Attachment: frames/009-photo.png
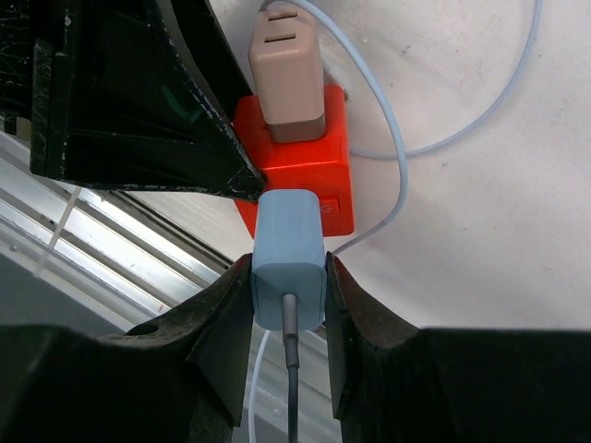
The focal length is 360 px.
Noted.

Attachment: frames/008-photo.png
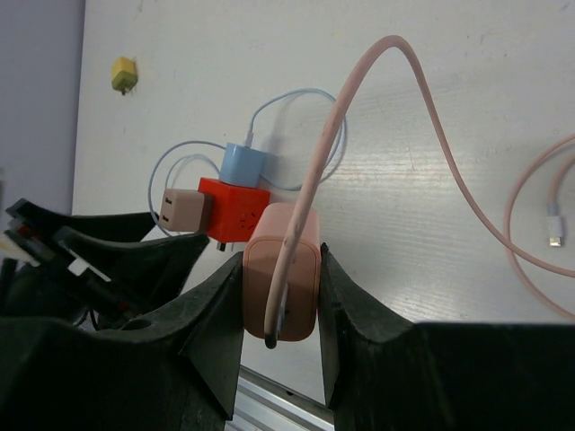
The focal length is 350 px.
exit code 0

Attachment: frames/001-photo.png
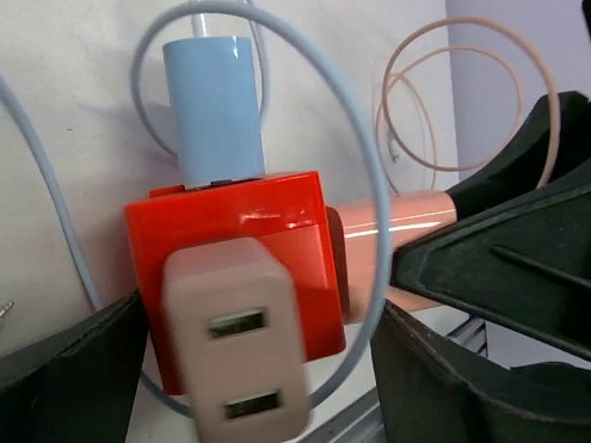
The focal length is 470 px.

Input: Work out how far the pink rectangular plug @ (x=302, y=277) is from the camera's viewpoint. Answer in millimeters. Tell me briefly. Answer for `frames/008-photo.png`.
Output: Roughly 126 millimetres from the viewpoint.
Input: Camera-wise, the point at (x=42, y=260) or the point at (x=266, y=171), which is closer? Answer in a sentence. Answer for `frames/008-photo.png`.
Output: The point at (x=42, y=260) is nearer.
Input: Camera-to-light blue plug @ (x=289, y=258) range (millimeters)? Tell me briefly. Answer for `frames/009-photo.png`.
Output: Maybe 124 millimetres.
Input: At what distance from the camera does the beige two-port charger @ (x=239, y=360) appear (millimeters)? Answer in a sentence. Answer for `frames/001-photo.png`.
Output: It's roughly 97 millimetres from the lens.
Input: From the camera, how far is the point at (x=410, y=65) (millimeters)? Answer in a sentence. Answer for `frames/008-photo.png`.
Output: That's 303 millimetres.
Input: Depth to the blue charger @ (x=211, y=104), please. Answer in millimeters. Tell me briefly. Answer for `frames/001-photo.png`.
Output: About 133 millimetres.
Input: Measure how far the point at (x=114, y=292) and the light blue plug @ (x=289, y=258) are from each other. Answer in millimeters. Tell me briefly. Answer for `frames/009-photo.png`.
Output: Roughly 215 millimetres in a straight line.
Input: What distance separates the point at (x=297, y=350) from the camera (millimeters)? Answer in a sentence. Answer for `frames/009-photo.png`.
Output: That's 123 millimetres.
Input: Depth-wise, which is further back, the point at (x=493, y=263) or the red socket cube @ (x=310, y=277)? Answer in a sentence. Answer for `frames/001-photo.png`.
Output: The point at (x=493, y=263) is farther.
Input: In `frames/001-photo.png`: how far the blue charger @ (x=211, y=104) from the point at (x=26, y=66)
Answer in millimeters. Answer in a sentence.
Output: It's about 68 millimetres.
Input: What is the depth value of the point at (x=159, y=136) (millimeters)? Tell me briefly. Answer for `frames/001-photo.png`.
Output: Roughly 197 millimetres from the viewpoint.
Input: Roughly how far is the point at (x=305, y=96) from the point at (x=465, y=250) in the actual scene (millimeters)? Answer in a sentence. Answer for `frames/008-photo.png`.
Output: That's roughly 220 millimetres.
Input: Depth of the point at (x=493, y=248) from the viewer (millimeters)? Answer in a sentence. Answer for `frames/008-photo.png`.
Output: It's about 260 millimetres away.
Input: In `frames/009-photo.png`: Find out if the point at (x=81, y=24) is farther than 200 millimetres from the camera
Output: nope
